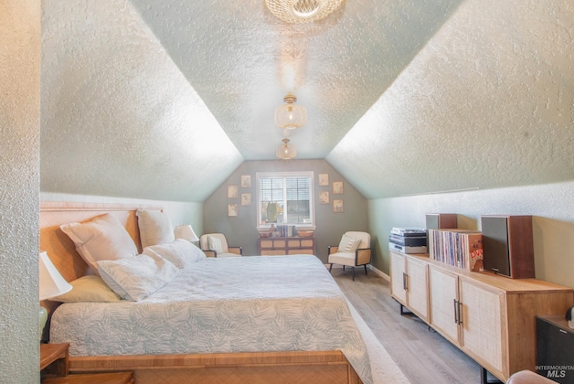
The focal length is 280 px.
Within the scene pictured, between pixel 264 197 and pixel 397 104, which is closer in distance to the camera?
pixel 397 104

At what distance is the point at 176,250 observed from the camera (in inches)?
113

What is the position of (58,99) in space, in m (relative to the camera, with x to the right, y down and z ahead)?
(-1.14, -0.46, 1.42)

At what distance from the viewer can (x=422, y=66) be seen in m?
1.81

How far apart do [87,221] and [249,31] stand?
1.94 metres

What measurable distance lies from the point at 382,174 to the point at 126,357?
11.5 ft

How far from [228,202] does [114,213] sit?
315 centimetres

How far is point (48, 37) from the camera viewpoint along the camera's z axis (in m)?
1.16

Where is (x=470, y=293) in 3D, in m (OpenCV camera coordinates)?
(1.37, 0.75, 2.12)

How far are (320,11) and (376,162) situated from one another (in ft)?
9.27

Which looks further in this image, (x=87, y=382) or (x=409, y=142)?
(x=409, y=142)

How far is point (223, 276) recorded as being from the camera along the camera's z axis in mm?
2522

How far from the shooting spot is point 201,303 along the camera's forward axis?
1.82m

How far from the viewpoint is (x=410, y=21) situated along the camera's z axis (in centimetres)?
147

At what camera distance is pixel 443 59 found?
1658 mm

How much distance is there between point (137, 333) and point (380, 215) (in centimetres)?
435

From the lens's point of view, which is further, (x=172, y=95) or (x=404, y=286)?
(x=404, y=286)

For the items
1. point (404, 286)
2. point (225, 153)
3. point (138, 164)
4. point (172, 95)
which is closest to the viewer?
point (172, 95)

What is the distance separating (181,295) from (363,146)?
2.77 meters

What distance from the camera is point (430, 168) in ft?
9.56

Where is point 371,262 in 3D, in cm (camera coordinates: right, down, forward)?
(165, 138, 552)

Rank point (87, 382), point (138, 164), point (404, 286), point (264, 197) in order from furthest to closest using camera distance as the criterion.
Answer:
point (264, 197)
point (404, 286)
point (138, 164)
point (87, 382)

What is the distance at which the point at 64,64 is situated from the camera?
51.1 inches
